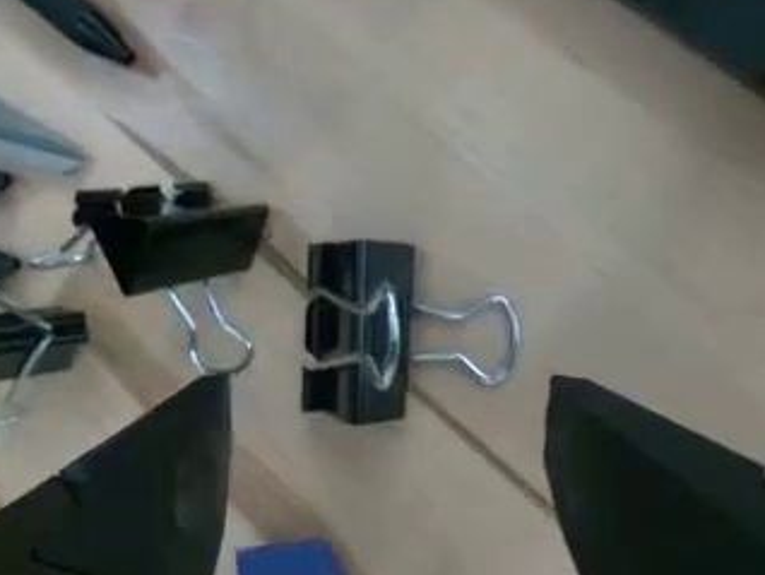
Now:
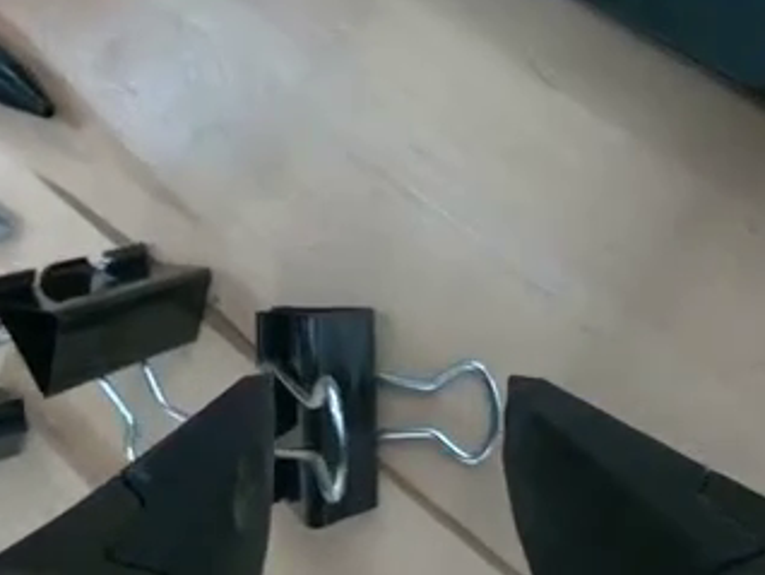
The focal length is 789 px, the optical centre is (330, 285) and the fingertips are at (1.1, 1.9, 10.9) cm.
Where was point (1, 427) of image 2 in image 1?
[65, 334]
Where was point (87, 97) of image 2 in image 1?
[163, 50]
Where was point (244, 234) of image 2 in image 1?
[300, 177]
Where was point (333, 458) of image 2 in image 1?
[383, 355]
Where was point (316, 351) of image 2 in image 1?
[366, 275]
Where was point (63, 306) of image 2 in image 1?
[149, 219]
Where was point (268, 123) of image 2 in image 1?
[330, 82]
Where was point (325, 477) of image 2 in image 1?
[375, 371]
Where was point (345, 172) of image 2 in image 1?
[396, 127]
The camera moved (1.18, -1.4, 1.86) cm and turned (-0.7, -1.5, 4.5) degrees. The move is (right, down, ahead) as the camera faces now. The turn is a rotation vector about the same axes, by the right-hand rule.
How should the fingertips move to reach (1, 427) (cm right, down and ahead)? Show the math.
Match in image 1: (65, 334)
Lens distortion: small
Without the rotation = (65, 334) rotated by (0.7, 1.5, -4.5) degrees = (92, 344)
Shift in x = 92 − 1 = 91 px
Pixels from centre = 92 − 330 = -238 px
Depth = (focal length × move right − pixels from centre × move ahead) / shift = (789 × 1.18 − (-238) × 1.86) / 91 = (931.02 − (-442.68)) / 91 = 1373.7 / 91 = 15.1 cm
Right of the camera = (x − centre x) × depth / focal length = (1 − 330) × 15.1 / 789 = -6.3 cm
Down from the camera = (y − centre y) × depth / focal length = (427 − 285) × 15.1 / 789 = 2.7 cm
From the fingertips = (right, down, depth) − fingertips = (-6.3, 2.7, 15.1) − (1.1, 1.9, 10.9) = (-7.4, 0.8, 4.2) cm
Between the fingers? no
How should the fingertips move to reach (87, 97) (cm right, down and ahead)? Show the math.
Match in image 1: (163, 50)
Lens distortion: small
Without the rotation = (163, 50) rotated by (0.7, 1.5, -4.5) degrees = (166, 54)
Shift in x = 166 − 87 = 79 px
Pixels from centre = 166 − 330 = -164 px
Depth = (focal length × move right − pixels from centre × move ahead) / shift = (789 × 1.18 − (-164) × 1.86) / 79 = (931.02 − (-305.04)) / 79 = 1236.06 / 79 = 15.6 cm
Right of the camera = (x − centre x) × depth / focal length = (87 − 330) × 15.6 / 789 = -4.8 cm
Down from the camera = (y − centre y) × depth / focal length = (97 − 285) × 15.6 / 789 = -3.7 cm
From the fingertips = (right, down, depth) − fingertips = (-4.8, -3.7, 15.6) − (1.1, 1.9, 10.9) = (-5.9, -5.6, 4.7) cm
Between the fingers? no
